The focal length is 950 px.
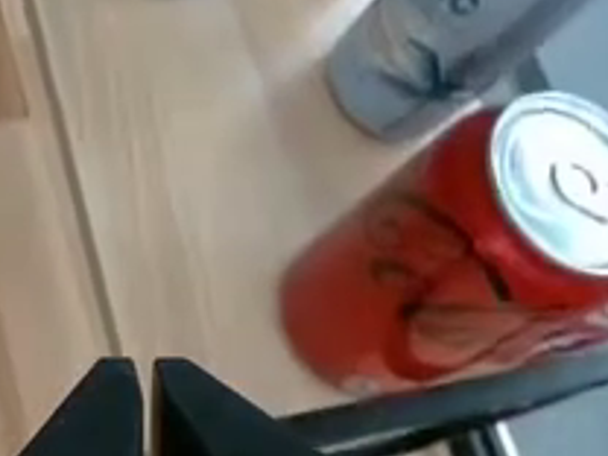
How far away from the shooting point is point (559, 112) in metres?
0.284

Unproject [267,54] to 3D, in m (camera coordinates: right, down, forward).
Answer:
(-0.017, -0.073, 0.411)

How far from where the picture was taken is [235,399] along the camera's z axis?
0.309 feet

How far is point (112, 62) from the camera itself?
14.74 inches

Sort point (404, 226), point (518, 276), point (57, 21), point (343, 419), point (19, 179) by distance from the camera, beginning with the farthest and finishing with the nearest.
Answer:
point (19, 179), point (57, 21), point (343, 419), point (404, 226), point (518, 276)

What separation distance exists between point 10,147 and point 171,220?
18.2 centimetres

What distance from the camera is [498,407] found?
0.357 metres

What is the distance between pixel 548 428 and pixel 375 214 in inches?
56.08

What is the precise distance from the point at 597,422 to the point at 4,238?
140.7 centimetres

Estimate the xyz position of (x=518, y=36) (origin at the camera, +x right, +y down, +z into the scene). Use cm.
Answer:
(6.9, -6.4, 34.7)

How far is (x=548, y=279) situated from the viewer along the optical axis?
26.7cm

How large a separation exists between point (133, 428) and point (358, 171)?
1.073 ft

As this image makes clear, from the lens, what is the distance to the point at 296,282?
1.156 ft

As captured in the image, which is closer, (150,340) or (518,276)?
(518,276)

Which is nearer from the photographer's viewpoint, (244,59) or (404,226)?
(404,226)

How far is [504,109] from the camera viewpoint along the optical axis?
0.276 metres

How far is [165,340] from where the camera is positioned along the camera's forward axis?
13.25 inches

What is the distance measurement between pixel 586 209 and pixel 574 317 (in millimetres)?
30

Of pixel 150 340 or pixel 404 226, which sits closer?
pixel 404 226

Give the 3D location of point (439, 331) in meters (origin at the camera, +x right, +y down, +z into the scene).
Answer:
(0.038, 0.031, 0.300)

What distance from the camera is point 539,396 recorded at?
1.214 feet

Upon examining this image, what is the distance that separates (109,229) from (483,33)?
5.77 inches

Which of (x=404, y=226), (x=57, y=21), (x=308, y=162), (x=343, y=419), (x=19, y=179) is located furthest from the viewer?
(x=19, y=179)
